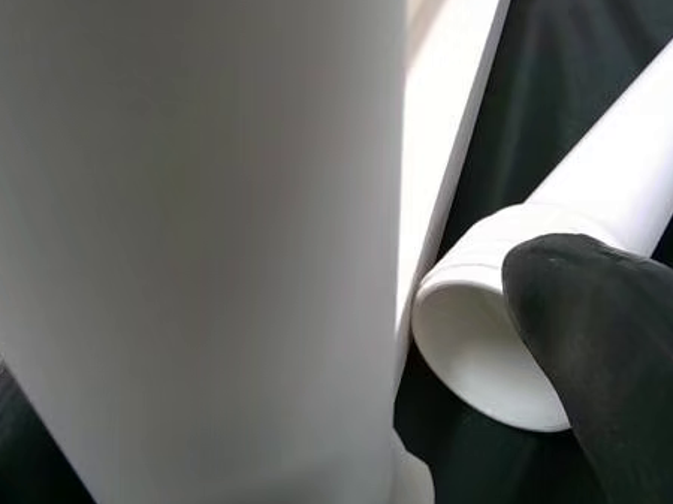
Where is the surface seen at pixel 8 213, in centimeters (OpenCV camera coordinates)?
(-3.1, -0.4, 5.4)

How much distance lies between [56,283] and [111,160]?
15mm

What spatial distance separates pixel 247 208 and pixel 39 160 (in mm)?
19

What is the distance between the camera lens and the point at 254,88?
5.1cm

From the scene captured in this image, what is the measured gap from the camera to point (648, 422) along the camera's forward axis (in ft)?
0.223

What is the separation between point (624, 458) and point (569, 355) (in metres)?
0.015

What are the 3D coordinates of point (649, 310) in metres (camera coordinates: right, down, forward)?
(0.035, 0.007, 0.073)

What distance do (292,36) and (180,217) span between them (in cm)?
1.9

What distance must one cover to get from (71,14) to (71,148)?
1.1 cm

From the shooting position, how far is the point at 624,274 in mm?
79

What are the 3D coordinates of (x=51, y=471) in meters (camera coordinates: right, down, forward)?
(-0.030, 0.024, 0.063)

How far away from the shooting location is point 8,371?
6.6 cm

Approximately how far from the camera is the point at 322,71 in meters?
0.055

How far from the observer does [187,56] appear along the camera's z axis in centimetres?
4.7

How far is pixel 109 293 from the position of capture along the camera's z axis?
58mm

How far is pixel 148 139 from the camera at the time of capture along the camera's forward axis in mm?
50

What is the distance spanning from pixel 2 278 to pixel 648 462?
70 mm

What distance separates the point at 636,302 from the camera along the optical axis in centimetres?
7.4
